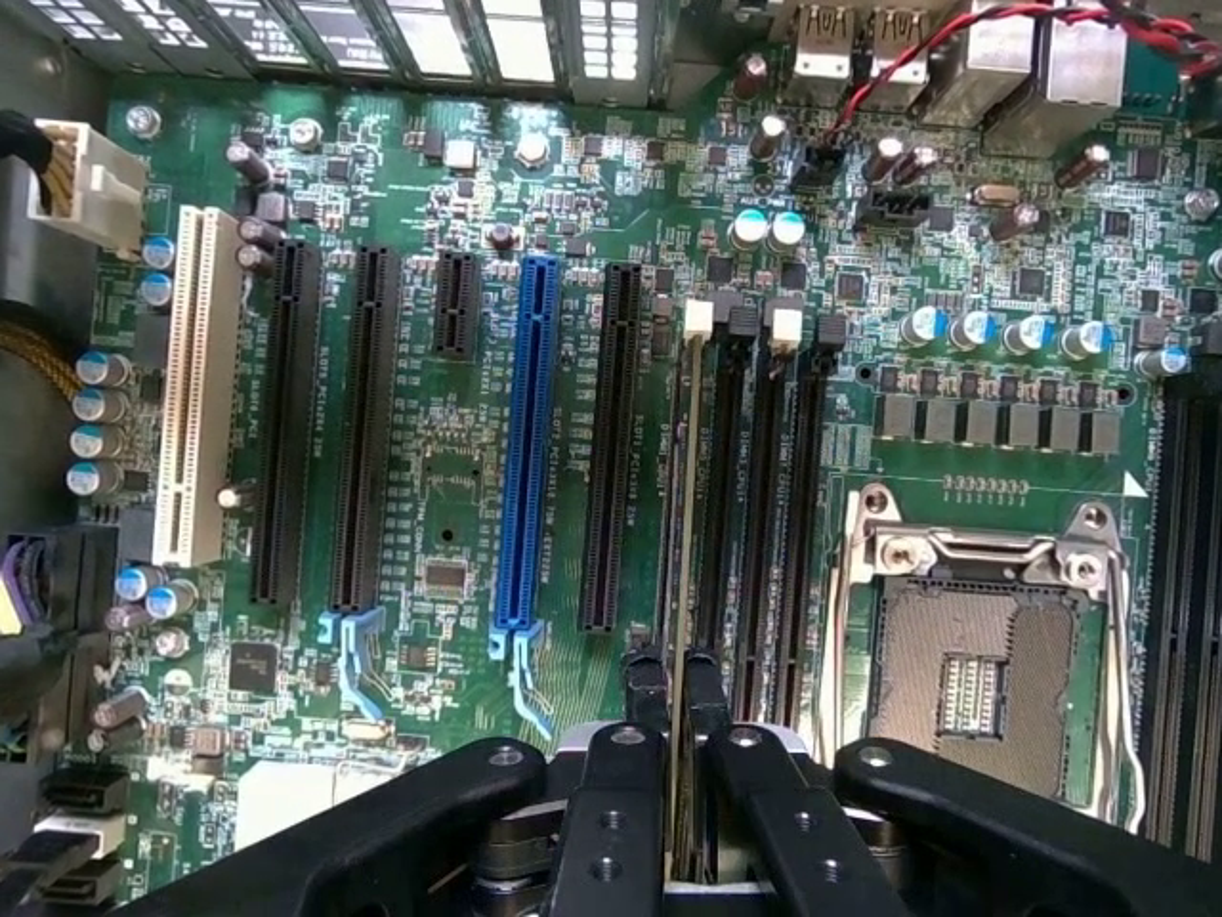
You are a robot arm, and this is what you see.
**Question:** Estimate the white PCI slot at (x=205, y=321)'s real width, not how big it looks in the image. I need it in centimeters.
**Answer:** Approximately 1.5 cm.

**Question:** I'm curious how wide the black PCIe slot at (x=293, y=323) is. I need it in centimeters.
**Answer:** Approximately 1.1 cm.

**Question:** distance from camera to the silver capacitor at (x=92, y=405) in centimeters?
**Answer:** Approximately 18.2 cm.

